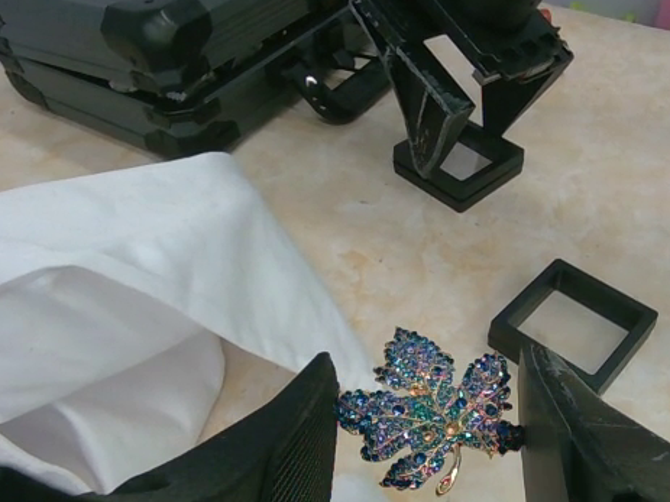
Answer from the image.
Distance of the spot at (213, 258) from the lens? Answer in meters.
0.274 meters

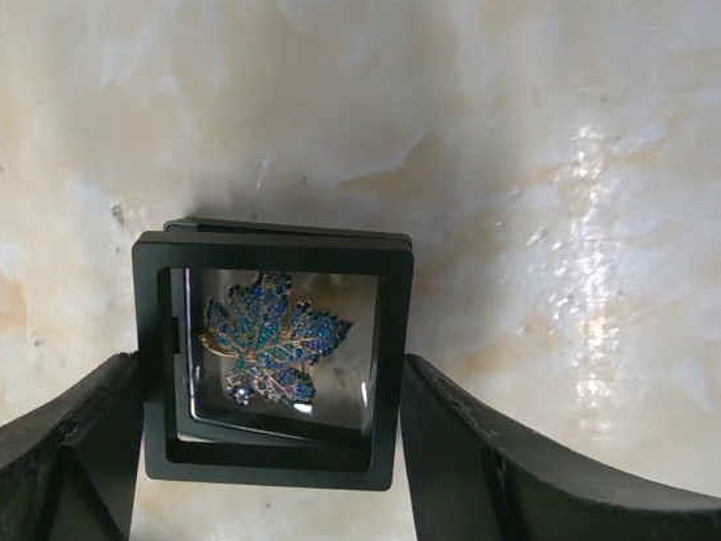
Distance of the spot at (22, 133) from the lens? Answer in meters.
0.166 meters

